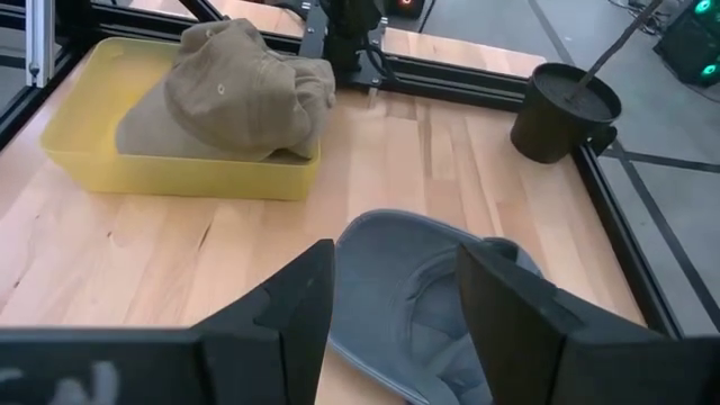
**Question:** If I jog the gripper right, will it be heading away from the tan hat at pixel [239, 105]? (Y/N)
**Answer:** Y.

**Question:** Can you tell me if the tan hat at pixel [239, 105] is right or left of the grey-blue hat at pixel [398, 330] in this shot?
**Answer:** Left.

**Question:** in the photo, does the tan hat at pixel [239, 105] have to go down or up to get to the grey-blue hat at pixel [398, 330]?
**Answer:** Down.

